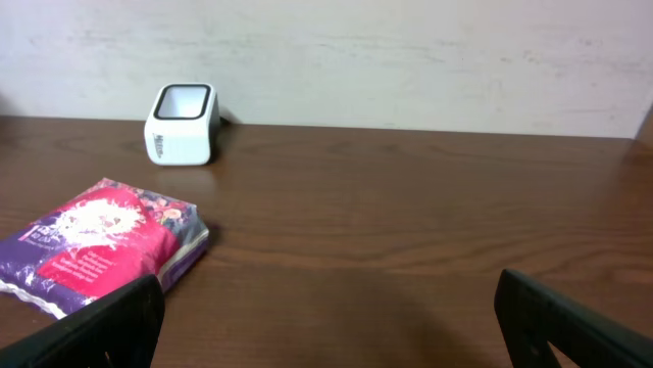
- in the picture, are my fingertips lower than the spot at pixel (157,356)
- no
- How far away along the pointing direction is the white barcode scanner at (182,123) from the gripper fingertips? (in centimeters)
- approx. 37.0 centimeters
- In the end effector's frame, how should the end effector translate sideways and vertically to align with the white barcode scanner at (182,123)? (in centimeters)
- left 19.6 centimeters / down 4.2 centimeters
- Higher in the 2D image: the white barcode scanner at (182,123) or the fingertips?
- the white barcode scanner at (182,123)
